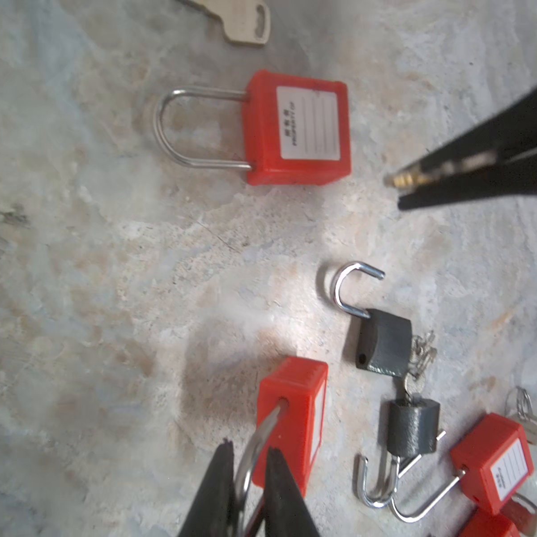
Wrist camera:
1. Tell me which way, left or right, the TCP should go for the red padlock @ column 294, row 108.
Right
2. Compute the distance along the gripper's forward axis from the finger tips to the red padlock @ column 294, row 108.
About 8.3 centimetres
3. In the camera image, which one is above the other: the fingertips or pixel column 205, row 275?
Pixel column 205, row 275
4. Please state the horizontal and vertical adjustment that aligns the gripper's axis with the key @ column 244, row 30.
Right by 0.2 centimetres / up by 12.3 centimetres
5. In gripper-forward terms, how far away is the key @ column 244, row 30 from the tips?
About 10.9 centimetres
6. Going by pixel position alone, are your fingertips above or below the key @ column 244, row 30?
Below
